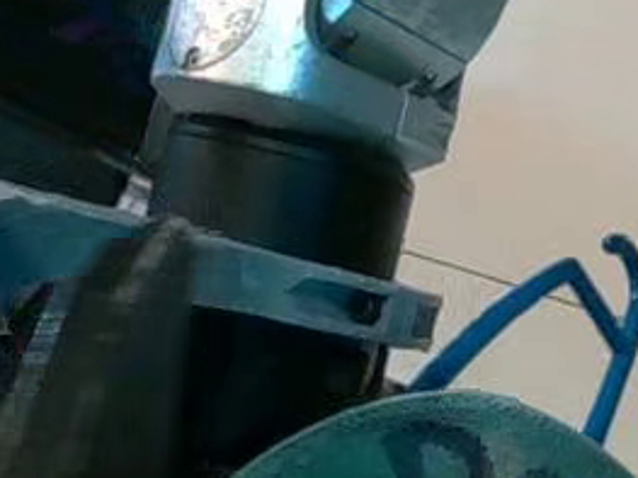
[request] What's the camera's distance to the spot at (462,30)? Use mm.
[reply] 202 millimetres
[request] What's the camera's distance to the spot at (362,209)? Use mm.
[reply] 199 millimetres
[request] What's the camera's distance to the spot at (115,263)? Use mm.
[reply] 97 millimetres
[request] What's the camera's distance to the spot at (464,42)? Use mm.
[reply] 204 millimetres
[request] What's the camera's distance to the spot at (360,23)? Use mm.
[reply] 186 millimetres
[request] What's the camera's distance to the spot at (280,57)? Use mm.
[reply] 186 millimetres
